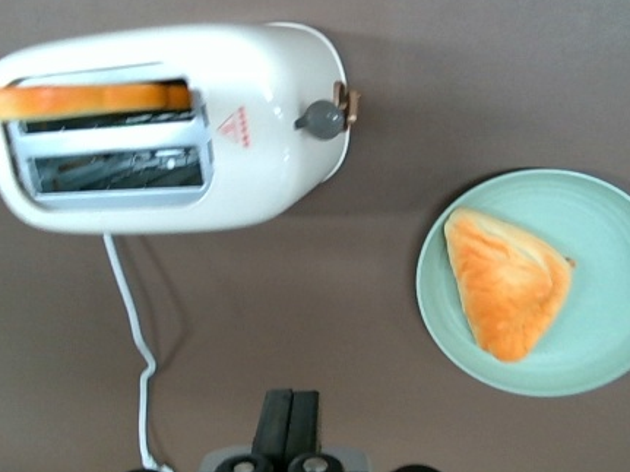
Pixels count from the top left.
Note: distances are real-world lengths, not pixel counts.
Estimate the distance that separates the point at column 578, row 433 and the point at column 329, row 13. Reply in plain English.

Around 16.9 inches, point to point.

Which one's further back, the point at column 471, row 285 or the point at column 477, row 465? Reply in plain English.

The point at column 477, row 465 is further away.

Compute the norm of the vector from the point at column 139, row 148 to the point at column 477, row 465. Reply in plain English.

Straight line: 16.8 inches.

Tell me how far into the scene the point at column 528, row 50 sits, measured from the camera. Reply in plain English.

That's 16.6 inches.

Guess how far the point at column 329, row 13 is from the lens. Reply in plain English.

17.8 inches from the camera.

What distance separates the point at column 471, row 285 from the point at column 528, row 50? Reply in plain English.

roughly 7.4 inches

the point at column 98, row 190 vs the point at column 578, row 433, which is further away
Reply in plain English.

Looks like the point at column 578, row 433.

